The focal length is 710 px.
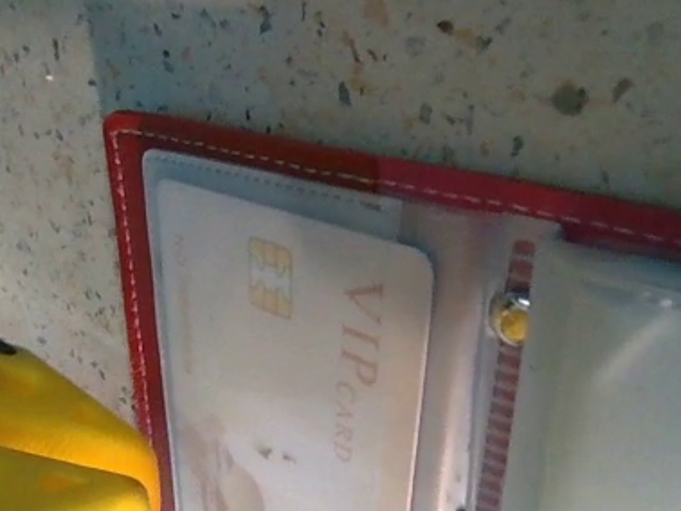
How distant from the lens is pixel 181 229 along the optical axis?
12.6cm

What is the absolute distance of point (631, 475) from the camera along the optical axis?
8.0 centimetres

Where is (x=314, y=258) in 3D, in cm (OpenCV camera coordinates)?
(-0.4, 0.1, 10.7)

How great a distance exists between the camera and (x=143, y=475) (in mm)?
111

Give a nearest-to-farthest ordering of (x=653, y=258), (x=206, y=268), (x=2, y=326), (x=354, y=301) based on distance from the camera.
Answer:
(x=653, y=258), (x=354, y=301), (x=206, y=268), (x=2, y=326)

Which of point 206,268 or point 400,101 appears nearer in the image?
point 400,101

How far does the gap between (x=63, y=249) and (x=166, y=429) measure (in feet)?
0.16

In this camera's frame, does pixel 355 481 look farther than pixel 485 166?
Yes

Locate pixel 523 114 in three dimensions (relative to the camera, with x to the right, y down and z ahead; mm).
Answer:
(20, -16, 84)

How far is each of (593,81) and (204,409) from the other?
0.09m

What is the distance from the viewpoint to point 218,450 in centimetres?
13.9

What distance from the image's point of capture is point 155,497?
11.4 centimetres

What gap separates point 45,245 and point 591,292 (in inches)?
5.26

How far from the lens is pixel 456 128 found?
0.293 ft

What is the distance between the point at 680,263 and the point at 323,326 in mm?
52

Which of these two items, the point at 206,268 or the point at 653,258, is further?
the point at 206,268

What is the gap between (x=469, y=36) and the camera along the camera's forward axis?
0.09 metres

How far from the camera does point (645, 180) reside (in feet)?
0.25

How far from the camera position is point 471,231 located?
0.09 m

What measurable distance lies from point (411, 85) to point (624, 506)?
5.6 cm

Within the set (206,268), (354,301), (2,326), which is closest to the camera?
(354,301)

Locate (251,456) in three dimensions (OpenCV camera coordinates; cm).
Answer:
(-1.7, 3.9, 13.2)

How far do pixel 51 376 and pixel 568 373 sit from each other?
0.09 metres
